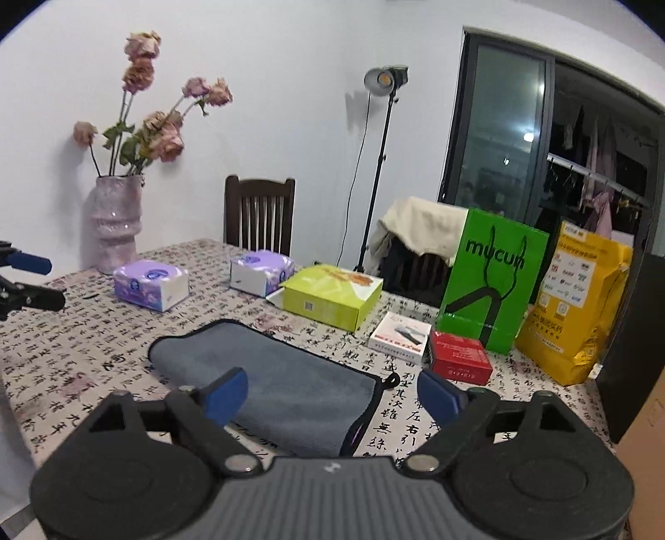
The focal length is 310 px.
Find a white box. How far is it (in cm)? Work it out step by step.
Location: (398, 336)
Endpoints: (375, 329), (426, 345)
Apparent size = √((426 − 375)² + (345 − 329)²) = 53 px
Actual size ≈ 9.9 cm
Distance from the camera = focal length × actual size / apparent size = 310 × 9.9 / 53 = 57.9 cm
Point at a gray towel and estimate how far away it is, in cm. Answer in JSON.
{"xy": [315, 406], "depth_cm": 34.2}
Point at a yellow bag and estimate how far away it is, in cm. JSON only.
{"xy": [564, 334], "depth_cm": 49.7}
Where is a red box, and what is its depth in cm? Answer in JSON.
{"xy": [458, 359], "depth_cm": 48.5}
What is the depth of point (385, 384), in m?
0.45
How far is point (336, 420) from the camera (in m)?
0.32
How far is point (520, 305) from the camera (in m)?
0.55
